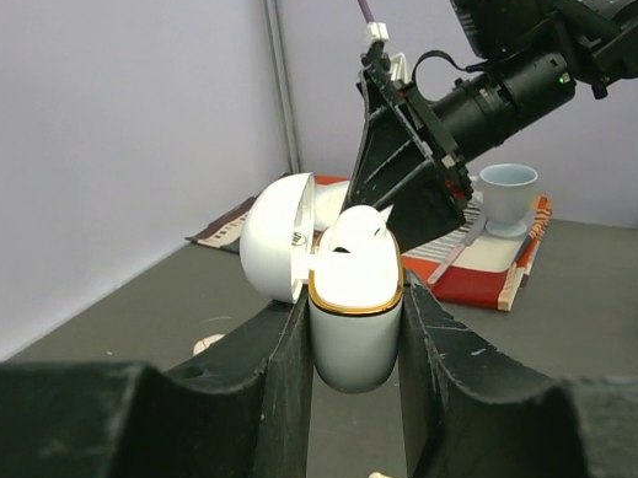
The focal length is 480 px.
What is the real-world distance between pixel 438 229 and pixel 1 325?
1.928 feet

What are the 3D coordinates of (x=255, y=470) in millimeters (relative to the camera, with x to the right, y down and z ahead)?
(-8, 30, 63)

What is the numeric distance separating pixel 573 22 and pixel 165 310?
0.598 meters

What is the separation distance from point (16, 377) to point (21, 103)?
2.346ft

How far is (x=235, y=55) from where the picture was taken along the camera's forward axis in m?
0.917

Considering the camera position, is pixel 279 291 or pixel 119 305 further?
pixel 119 305

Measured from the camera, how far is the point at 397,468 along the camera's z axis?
1.418 feet

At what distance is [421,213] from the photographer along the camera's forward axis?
0.408 m

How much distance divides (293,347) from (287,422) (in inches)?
0.53

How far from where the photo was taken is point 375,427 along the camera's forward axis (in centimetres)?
47.5

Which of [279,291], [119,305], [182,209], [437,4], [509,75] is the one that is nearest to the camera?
[279,291]

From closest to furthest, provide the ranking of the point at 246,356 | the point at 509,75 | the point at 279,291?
the point at 246,356, the point at 279,291, the point at 509,75

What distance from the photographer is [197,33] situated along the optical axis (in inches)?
32.80

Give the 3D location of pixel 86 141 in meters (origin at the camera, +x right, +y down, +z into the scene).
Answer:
(-0.334, -0.140, 0.707)

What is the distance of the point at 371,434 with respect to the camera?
469 mm

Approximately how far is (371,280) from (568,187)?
0.812 metres

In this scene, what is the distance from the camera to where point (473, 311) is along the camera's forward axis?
0.606m

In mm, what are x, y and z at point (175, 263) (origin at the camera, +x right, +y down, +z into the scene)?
(-235, 40, 806)

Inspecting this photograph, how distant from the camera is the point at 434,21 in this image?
0.800m

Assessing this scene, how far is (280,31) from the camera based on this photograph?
97.3 centimetres

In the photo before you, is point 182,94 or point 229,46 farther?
point 229,46

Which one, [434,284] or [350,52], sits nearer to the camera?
[434,284]

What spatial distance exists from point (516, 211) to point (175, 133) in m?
0.580
